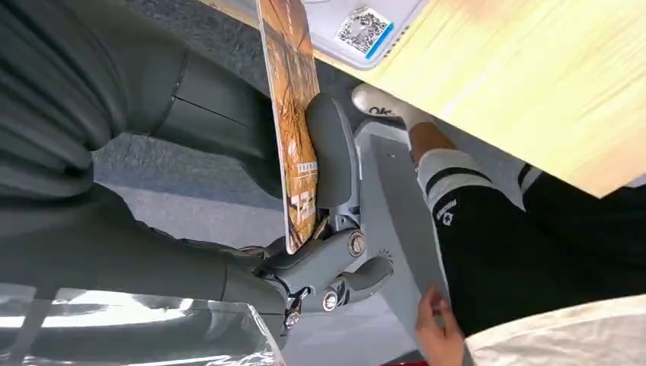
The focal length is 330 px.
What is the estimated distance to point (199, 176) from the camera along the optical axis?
136.8 cm

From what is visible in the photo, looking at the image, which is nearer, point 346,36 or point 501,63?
point 346,36

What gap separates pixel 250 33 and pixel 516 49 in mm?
885

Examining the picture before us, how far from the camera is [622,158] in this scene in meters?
0.385

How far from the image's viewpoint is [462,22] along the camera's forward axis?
0.213m

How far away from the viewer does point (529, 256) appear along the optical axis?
561 millimetres

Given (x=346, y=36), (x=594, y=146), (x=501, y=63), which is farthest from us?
(x=594, y=146)

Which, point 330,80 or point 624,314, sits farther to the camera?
point 330,80

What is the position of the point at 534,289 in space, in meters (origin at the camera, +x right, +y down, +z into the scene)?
(0.343, 0.169, 0.531)

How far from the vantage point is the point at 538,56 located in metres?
0.246

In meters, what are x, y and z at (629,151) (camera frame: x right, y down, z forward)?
(0.353, -0.039, 0.376)

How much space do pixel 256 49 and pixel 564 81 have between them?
902 millimetres

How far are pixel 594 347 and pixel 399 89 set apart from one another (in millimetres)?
485

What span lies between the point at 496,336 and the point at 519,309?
0.200 ft

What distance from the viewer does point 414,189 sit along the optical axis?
4.110 ft

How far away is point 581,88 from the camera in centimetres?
28.1

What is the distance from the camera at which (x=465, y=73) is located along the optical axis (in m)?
0.245

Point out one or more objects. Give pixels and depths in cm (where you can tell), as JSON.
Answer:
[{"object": "sensor", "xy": [357, 27], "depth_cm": 16.8}, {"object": "card", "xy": [291, 107]}]
